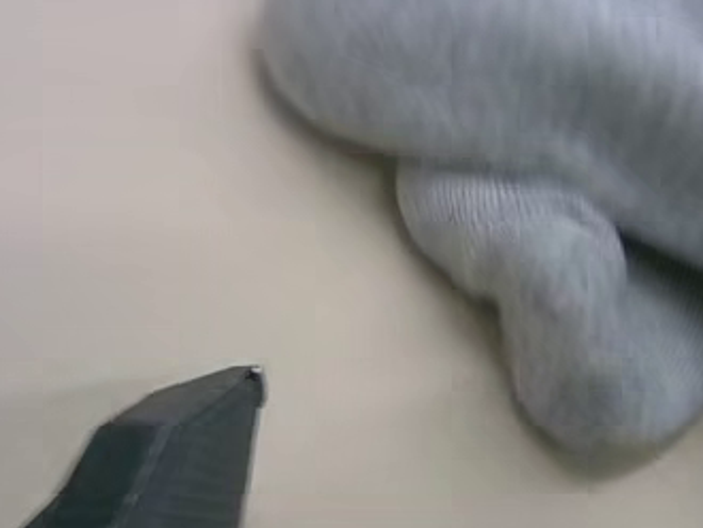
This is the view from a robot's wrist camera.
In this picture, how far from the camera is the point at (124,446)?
The point at (124,446) sits about 2.8 inches away.
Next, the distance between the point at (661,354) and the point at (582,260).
Looks like 0.9 inches.
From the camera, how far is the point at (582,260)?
I'd estimate 5.3 inches.
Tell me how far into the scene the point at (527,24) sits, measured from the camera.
Approximately 5.7 inches.
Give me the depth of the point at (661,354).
5.6 inches from the camera.
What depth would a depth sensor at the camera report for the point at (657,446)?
About 5.4 inches from the camera.
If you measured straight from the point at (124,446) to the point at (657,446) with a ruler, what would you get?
roughly 3.9 inches
